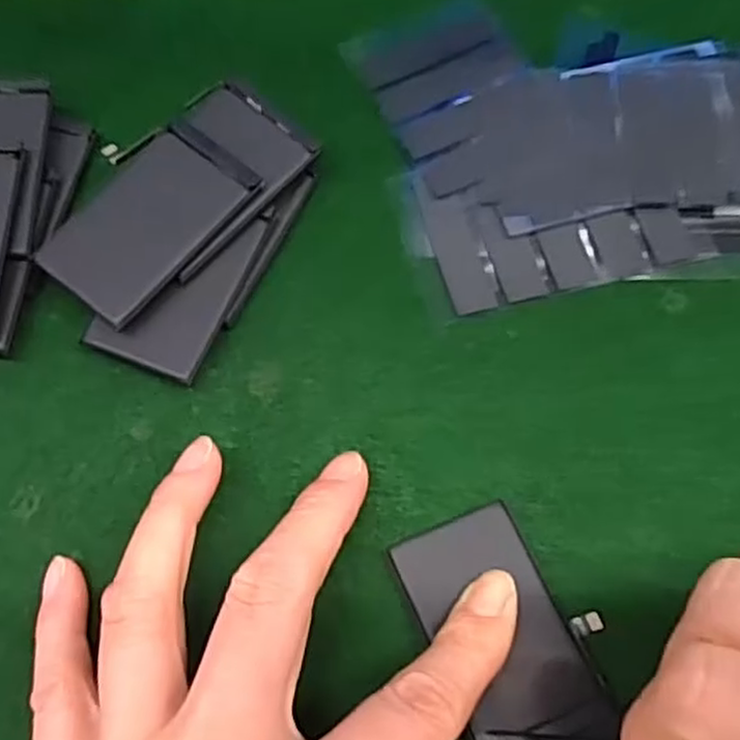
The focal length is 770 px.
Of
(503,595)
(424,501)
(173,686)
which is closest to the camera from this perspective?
(173,686)

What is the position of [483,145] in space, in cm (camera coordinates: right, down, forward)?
(3.3, -6.6, 24.2)

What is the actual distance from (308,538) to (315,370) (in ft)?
0.189

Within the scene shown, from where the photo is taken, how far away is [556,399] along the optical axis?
213 millimetres

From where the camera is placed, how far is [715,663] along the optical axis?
0.438 ft

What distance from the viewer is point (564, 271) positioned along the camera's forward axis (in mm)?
230

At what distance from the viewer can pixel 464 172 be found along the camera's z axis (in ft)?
0.782

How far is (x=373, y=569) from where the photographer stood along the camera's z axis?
0.192m

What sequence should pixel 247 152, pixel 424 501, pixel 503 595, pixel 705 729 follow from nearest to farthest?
pixel 705 729, pixel 503 595, pixel 424 501, pixel 247 152

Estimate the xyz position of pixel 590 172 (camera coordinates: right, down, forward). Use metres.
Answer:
(0.064, -0.057, 0.240)

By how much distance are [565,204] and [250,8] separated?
0.403 ft

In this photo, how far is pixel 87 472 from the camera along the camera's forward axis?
197mm

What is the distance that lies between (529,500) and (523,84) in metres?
0.131

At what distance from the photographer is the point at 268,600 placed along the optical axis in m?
0.156

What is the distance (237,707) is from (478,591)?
0.216 feet

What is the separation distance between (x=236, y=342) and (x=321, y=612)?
0.256ft

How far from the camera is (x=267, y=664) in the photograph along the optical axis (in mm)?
150

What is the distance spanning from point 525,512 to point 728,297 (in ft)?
0.291

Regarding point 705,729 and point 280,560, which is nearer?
point 705,729

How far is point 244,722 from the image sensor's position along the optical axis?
0.142 m

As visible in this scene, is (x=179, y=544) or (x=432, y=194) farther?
(x=432, y=194)

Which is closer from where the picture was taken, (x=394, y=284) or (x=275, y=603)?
(x=275, y=603)

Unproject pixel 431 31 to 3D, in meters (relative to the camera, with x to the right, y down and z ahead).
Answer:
(0.019, -0.107, 0.263)
